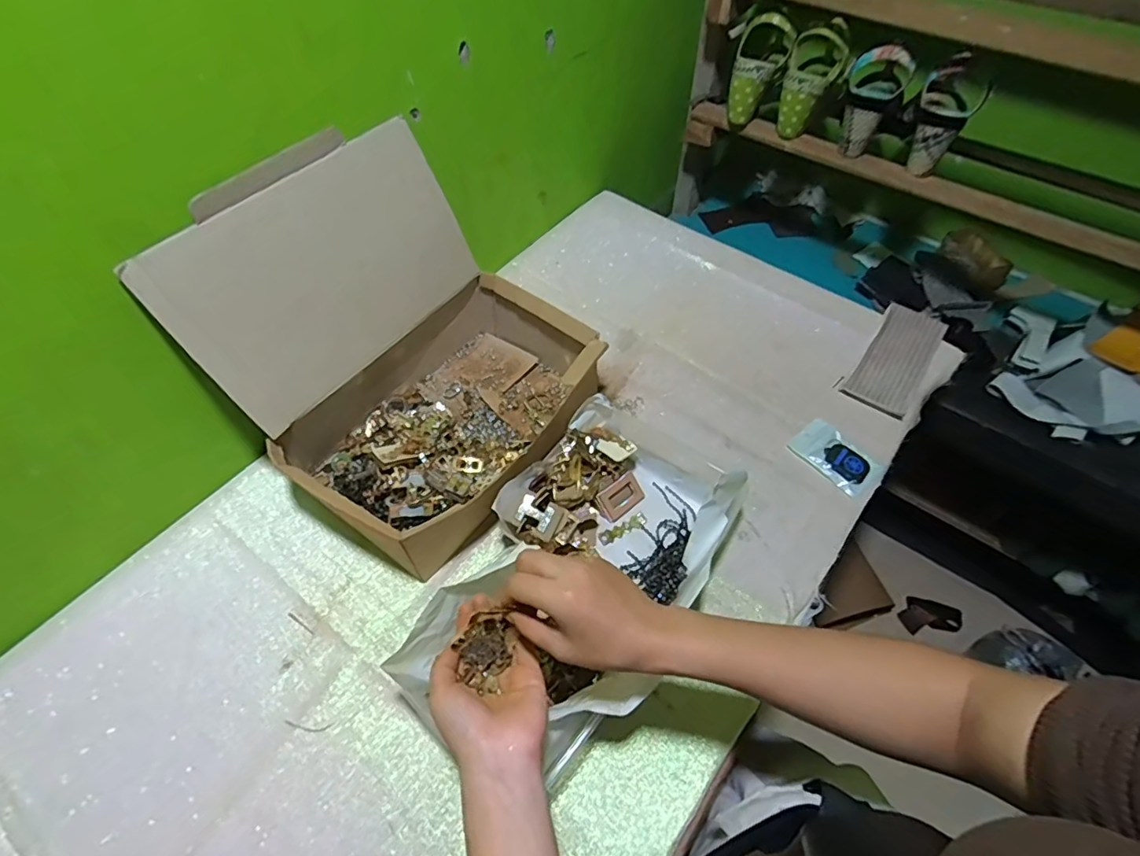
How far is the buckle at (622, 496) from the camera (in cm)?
62.6
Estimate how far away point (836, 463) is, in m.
0.662
